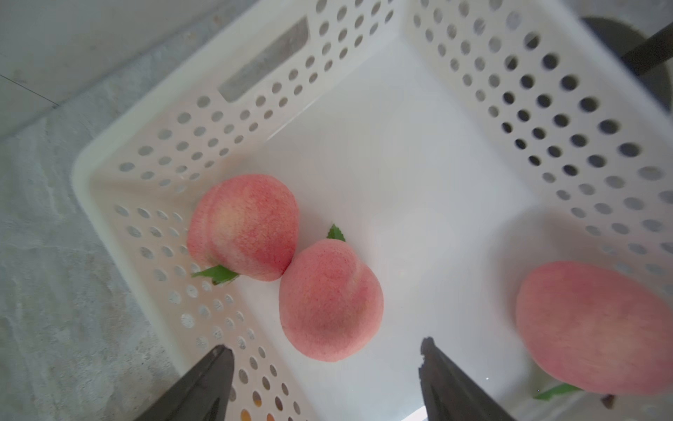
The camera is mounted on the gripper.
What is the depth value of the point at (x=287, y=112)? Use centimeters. Roughly 18.2 centimeters
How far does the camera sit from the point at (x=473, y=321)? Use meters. Roughly 0.175 meters
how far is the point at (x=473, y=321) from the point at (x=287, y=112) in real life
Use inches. Roughly 8.0 inches
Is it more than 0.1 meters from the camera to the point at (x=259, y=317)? Yes
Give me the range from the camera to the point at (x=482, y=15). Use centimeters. Roughly 13.6 centimeters
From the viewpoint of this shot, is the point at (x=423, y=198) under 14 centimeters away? No
